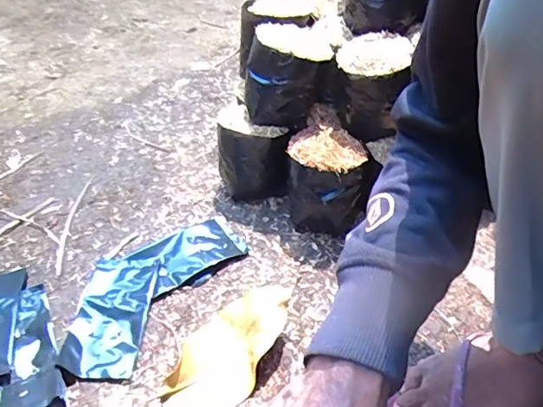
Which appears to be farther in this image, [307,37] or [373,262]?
[307,37]

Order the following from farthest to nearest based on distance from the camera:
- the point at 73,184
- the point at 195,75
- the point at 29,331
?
the point at 195,75
the point at 73,184
the point at 29,331

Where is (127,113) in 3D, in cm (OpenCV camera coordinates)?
(-23.9, -15.0, 82.7)

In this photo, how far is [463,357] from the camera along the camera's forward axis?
18.24 inches

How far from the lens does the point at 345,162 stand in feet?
1.858

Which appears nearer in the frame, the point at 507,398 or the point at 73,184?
the point at 507,398

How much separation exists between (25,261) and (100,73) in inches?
17.59

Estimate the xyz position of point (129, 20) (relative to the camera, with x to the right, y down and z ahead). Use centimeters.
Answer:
(-30.3, -39.1, 106.1)

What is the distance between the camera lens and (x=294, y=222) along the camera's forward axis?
2.118 ft

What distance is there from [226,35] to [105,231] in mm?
568

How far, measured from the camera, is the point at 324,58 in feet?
1.940

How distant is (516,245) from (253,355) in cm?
28.9

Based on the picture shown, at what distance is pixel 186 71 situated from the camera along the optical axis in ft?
3.097

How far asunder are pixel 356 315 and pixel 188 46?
2.718 feet

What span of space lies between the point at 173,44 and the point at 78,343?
0.692m

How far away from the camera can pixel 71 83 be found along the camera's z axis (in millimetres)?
896

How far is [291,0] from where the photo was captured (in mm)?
707

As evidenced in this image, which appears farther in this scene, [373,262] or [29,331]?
[29,331]

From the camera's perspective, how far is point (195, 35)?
1037 millimetres

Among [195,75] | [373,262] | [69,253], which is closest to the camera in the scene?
[373,262]

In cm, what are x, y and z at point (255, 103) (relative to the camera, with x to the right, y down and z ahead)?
(-1.9, -12.6, 61.7)

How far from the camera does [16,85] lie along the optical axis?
88.9cm

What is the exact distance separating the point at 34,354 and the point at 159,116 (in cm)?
44.9
